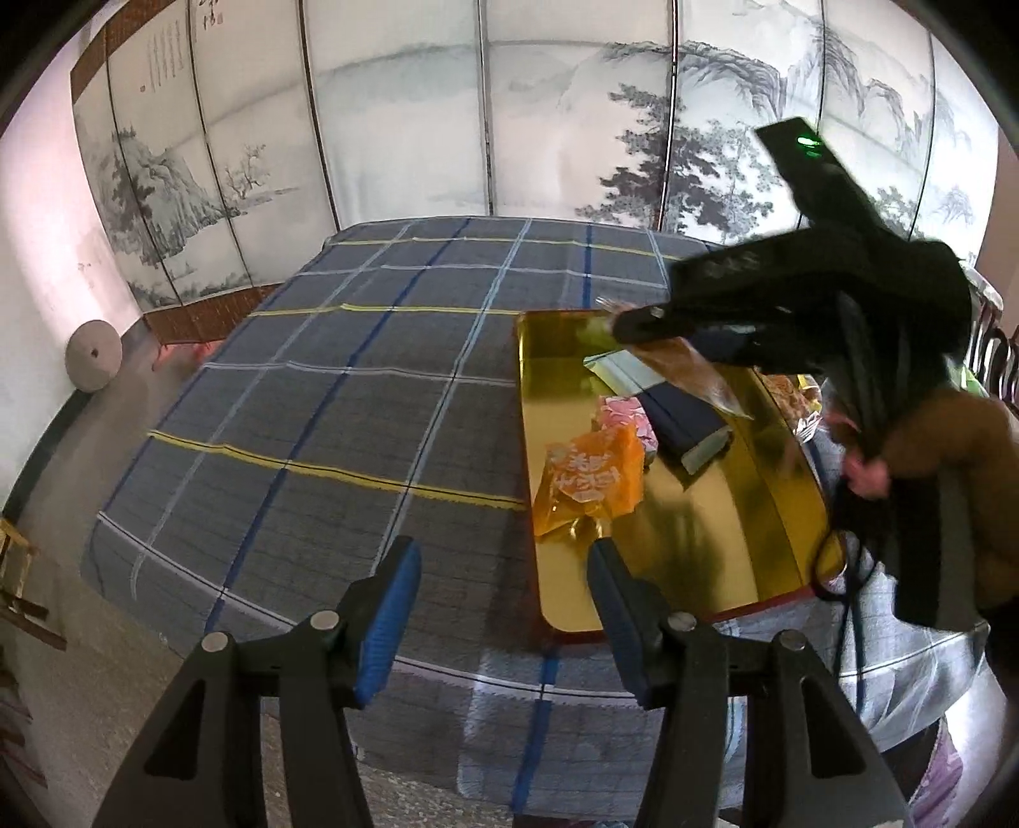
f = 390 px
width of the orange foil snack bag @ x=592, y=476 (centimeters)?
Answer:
6.3 cm.
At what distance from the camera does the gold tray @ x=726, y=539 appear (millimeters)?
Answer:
223 mm.
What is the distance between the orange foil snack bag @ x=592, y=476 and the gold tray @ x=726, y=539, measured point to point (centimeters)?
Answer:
10.6 cm.
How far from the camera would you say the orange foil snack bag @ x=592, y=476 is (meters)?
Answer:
0.223 m.
